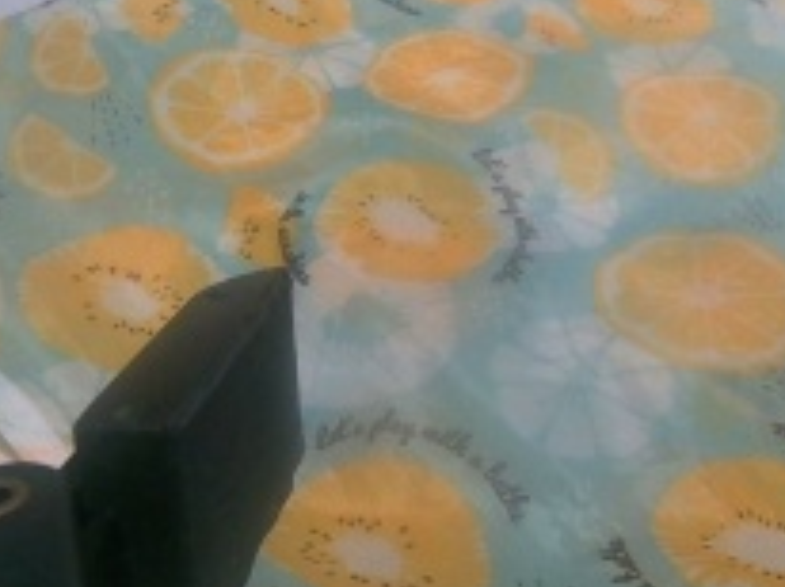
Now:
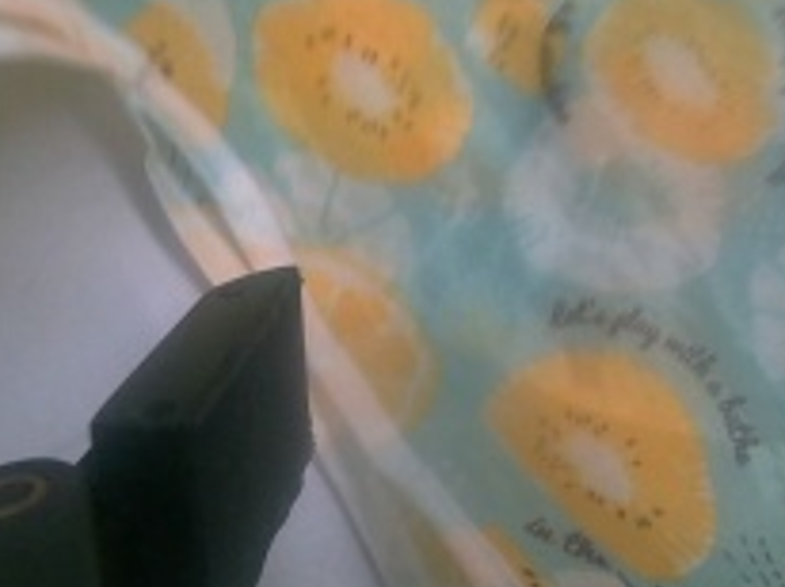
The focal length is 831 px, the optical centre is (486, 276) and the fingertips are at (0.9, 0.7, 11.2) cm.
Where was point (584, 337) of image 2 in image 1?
[348, 449]
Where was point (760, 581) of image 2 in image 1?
out of view
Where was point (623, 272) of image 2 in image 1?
[373, 385]
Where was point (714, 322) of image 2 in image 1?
[463, 404]
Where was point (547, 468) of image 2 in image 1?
[309, 563]
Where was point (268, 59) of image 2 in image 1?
[34, 296]
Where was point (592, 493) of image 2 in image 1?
[357, 575]
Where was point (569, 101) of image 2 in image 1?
[307, 265]
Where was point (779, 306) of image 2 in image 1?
[522, 377]
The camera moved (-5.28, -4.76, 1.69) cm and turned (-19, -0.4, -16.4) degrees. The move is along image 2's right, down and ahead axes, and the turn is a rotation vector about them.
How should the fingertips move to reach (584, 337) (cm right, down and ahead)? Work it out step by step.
In image 1: (348, 449)
Lens distortion: small
Without the rotation = (348, 449) rotated by (19, 0.4, 16.4) degrees = (351, 129)
Disparity in x = 351 - 584 = -233 px
Pixels from centre = 351 - 486 = -135 px
Depth = (focal length × move right - pixels from centre × move ahead) / disparity = (831 × (-5.28) - (-135) × 1.69) / (-233) = (-4387.68 - (-228.15)) / (-233) = -4159.53 / (-233) = 17.9 cm
Right of the camera = (x - centre x) × depth / focal length = (584 - 486) × 17.9 / 831 = 2.1 cm
Down from the camera = (y - centre y) × depth / focal length = (337 - 276) × 17.9 / 831 = 1.3 cm
From the fingertips = (right, down, depth) - fingertips = (2.1, 1.3, 17.9) - (0.9, 0.7, 11.2) = (1.2, 0.6, 6.7) cm
Between the fingers? no
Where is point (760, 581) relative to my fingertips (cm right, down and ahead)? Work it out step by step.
In image 1: out of view, so can't triangulate
Depth ≈ 16.8 cm
Right of the camera = (x - centre x) × depth / focal length = (760 - 486) × 16.8 / 831 = 5.5 cm
Down from the camera = (y - centre y) × depth / focal length = (581 - 276) × 16.8 / 831 = 6.2 cm
From the fingertips = (right, down, depth) - fingertips = (5.5, 6.2, 16.8) - (0.9, 0.7, 11.2) = (4.6, 5.5, 5.6) cm
Between the fingers? no
